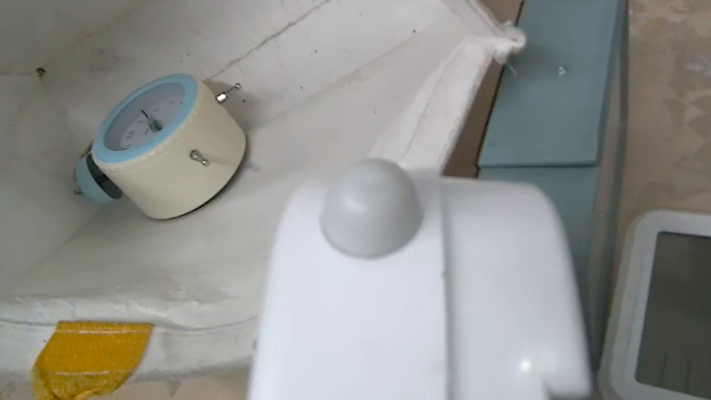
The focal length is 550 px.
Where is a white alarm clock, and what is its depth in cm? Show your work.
Position in the image: (166, 151)
Edge pixels: (134, 204), (206, 86)
Size in pixels = √((206 − 134)² + (204 − 86)²) = 138 px
Real size ≈ 8.4 cm
Distance from the camera = focal length × real size / size in pixels = 550 × 8.4 / 138 = 33.5 cm
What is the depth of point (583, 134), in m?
0.187
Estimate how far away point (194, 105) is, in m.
0.348
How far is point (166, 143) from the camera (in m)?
0.336
